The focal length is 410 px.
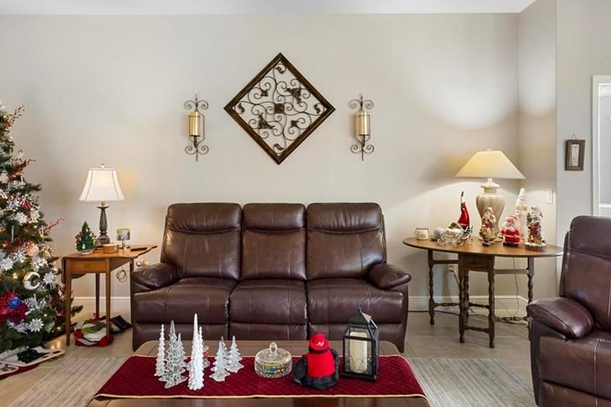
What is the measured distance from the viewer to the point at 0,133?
10.4 feet

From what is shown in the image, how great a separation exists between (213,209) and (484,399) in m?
2.45

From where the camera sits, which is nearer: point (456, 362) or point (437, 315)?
point (456, 362)

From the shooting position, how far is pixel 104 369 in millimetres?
2931

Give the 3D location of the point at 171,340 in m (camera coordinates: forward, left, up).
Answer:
(1.97, 0.64, -0.65)

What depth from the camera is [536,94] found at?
12.6 feet

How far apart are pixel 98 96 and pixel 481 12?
3.92m

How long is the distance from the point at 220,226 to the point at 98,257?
1006 mm

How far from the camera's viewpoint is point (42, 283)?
3.30 metres

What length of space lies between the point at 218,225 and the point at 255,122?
44.1 inches

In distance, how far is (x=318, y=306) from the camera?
304 centimetres

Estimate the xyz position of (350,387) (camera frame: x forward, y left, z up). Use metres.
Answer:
(1.85, -0.19, -0.80)

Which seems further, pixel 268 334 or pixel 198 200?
pixel 198 200

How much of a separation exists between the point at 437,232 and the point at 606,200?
4.41m

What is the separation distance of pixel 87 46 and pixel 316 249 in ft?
9.90

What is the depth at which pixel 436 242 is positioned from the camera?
3645mm

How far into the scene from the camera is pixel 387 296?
10.0ft

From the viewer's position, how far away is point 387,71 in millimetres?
4051

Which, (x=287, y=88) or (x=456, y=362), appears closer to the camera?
(x=456, y=362)

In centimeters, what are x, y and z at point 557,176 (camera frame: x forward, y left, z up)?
(361, -218, 24)

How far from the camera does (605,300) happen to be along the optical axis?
238cm
